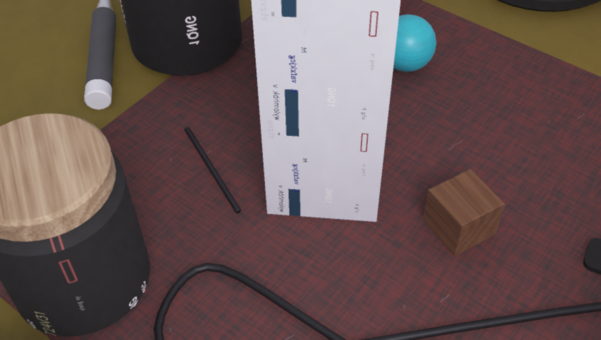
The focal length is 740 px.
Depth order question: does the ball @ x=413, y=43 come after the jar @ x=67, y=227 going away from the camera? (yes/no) yes
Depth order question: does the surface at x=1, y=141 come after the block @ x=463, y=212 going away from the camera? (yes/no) no
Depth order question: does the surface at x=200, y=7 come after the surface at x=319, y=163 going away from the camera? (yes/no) yes
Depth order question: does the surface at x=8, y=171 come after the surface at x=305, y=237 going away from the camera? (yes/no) no
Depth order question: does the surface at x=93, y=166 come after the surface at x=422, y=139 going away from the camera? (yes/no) no
